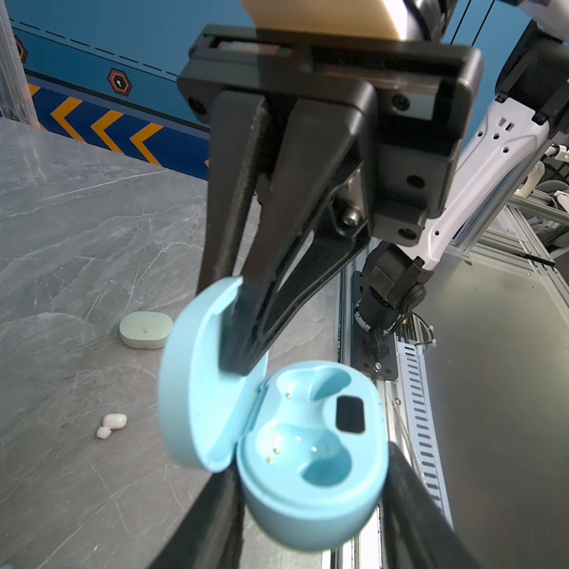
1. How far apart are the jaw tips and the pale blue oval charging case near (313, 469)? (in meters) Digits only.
0.013
